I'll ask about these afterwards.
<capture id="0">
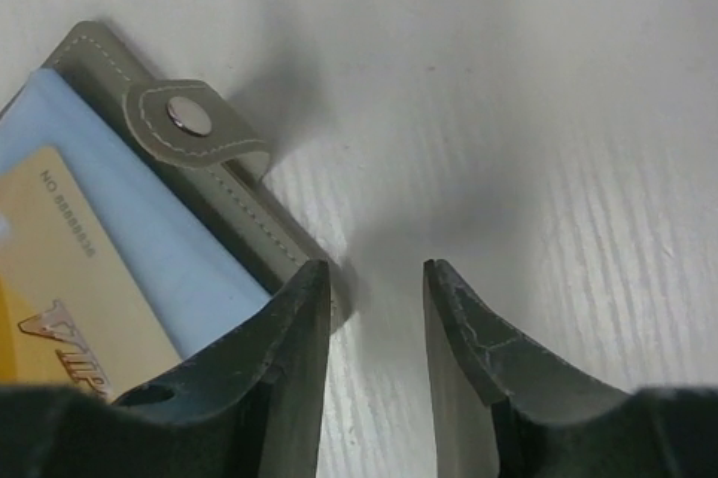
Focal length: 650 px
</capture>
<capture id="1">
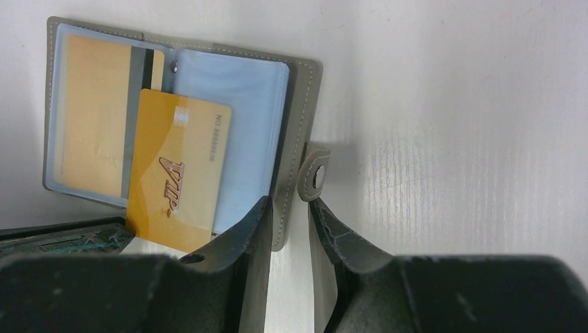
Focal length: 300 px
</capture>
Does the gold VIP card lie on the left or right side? left
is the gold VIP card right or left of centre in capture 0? left
